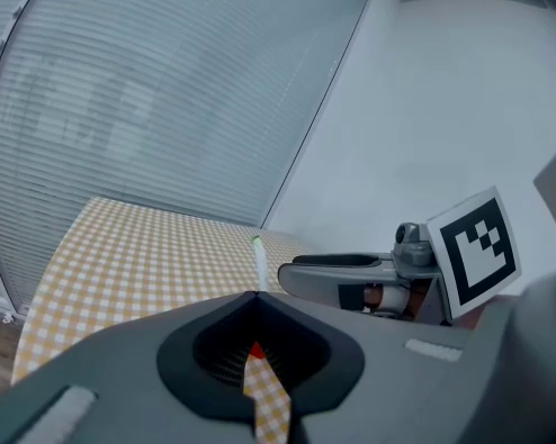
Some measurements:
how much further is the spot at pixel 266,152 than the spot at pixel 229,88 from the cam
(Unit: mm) 172 millimeters.
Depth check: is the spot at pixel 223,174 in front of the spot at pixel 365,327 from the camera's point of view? No.
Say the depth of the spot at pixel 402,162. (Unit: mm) 469 millimeters.
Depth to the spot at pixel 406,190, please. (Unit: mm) 465 millimeters.
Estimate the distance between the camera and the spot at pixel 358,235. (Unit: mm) 559 millimeters.
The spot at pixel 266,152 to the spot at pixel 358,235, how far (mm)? 425 millimeters.
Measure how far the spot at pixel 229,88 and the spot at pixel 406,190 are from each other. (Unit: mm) 609 millimeters.
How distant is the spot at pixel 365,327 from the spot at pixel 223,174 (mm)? 536 millimeters.
